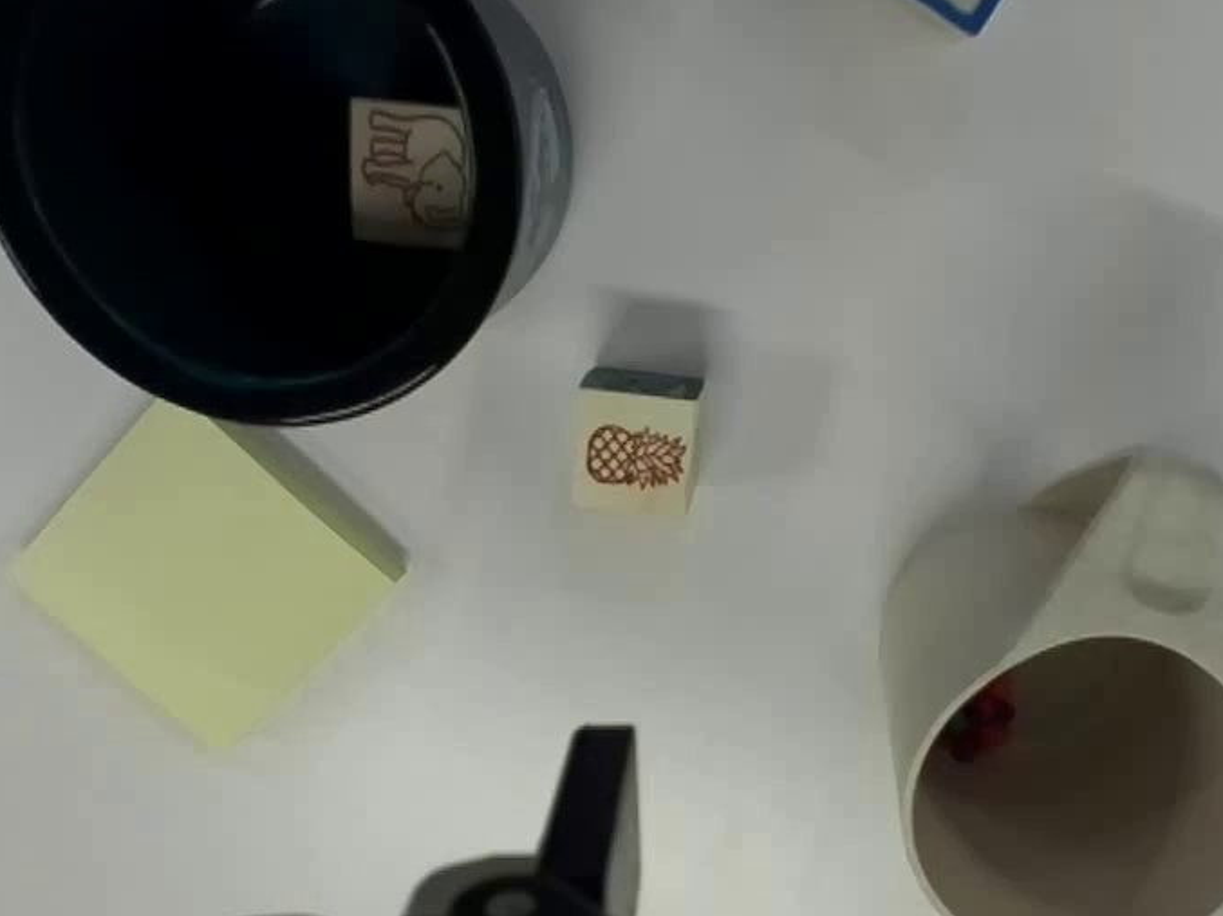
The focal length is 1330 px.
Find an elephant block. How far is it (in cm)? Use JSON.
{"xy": [412, 172], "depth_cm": 30.6}
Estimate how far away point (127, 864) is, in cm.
41.8
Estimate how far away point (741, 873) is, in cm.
40.9
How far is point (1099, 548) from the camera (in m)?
0.273
